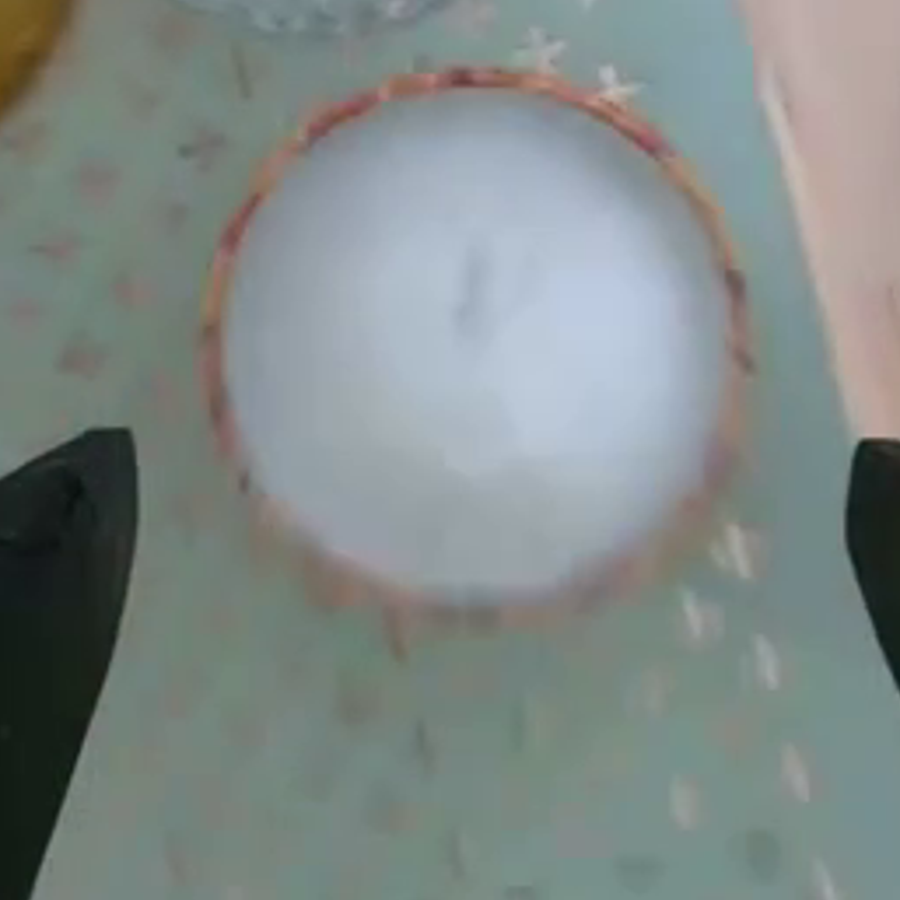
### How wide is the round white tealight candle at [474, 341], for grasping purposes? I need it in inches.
Close to 2.2 in.

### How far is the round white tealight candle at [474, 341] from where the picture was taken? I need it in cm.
Somewhere near 12.2 cm.

